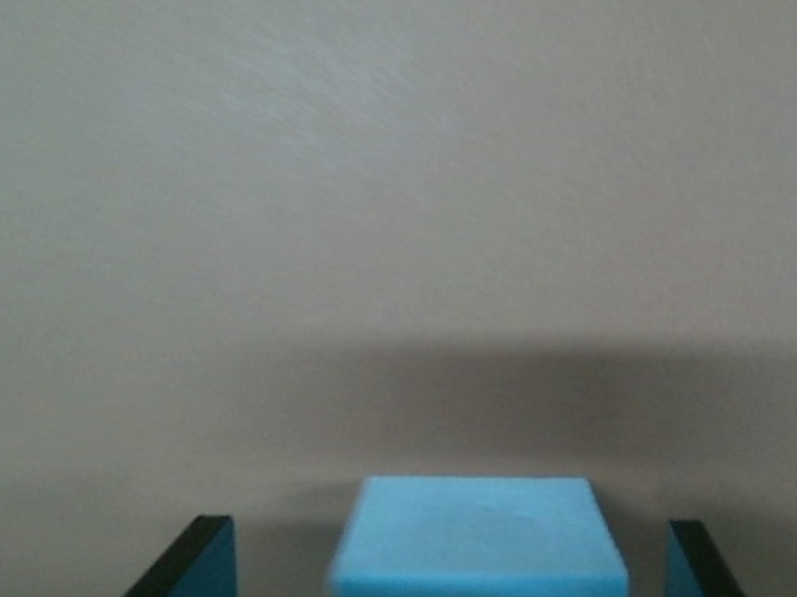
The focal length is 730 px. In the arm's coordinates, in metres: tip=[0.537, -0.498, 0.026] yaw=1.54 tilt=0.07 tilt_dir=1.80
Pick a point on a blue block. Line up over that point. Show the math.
Blue block: pixel (478, 590)
Going straight down, the gripper lands at: (452, 534)
Offset right in the picture: about 0.005 m
Offset up in the picture: about 0.003 m
Picture right, in the arm's axes = (cos(yaw), sin(yaw)) = (cos(1.54), sin(1.54)) = (0.031, 1.000)
Picture up, in the arm's axes = (-sin(yaw), cos(yaw)) = (-1.000, 0.031)
Move = offset right * picture right + offset up * picture up = 0.005 * (0.031, 1.000) + 0.003 * (-1.000, 0.031) = (-0.003, 0.005) m
Goal = tip + move = (0.537, -0.498) + (-0.003, 0.005) = (0.534, -0.493) m
Distance to move = sqrt((-0.003)^2 + 0.005^2) = 0.006 m
Already lined up (within 0.02 m)? 0.006 < 0.02, so yes
